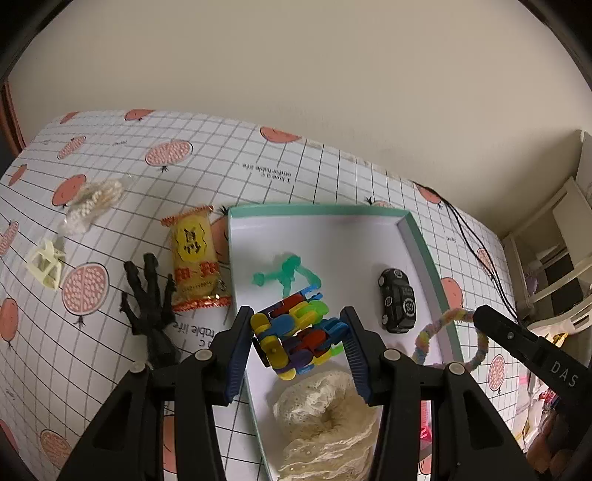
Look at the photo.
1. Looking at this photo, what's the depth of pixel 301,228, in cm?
About 24.9 cm from the camera.
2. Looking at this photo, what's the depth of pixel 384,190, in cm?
About 32.8 cm from the camera.
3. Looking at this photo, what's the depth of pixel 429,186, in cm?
About 41.4 cm from the camera.
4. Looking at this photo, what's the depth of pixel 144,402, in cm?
About 4.9 cm from the camera.
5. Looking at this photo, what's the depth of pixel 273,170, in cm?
About 28.9 cm from the camera.
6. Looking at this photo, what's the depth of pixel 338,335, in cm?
About 9.8 cm from the camera.
